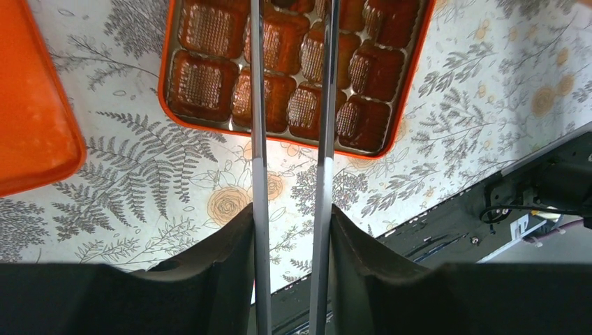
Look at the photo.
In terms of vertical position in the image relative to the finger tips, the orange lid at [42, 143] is further up.
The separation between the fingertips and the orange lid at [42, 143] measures 20.3cm.
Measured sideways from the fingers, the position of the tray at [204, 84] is 6.1cm left.
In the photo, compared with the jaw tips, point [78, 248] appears lower.
